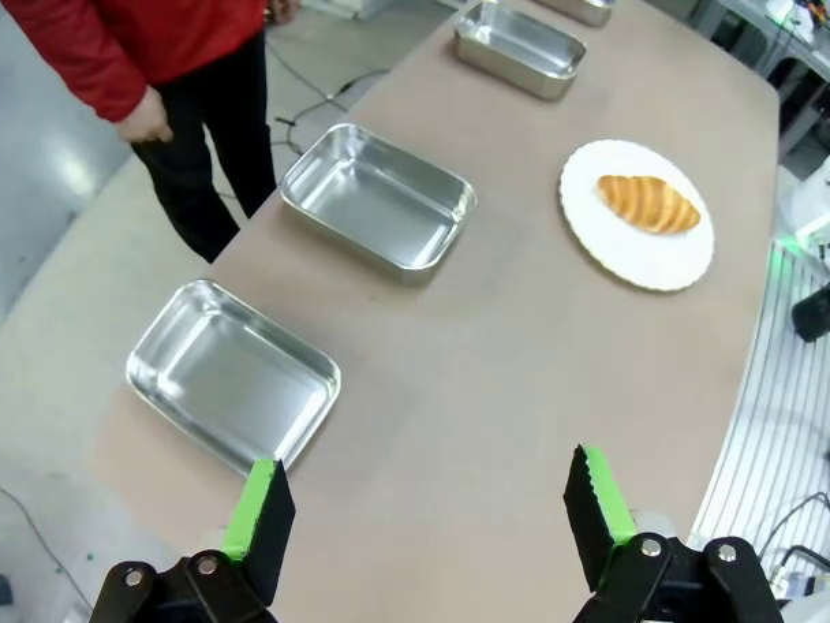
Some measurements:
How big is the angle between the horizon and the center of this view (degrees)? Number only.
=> 67
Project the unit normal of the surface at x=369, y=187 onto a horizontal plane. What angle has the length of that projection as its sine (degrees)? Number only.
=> 2
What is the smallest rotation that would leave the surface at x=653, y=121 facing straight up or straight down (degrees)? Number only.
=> 0
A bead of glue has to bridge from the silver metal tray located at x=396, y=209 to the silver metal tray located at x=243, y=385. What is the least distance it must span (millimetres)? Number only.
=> 100
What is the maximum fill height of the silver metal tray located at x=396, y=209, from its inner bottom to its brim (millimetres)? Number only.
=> 51
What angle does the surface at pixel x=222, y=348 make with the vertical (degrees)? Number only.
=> 84
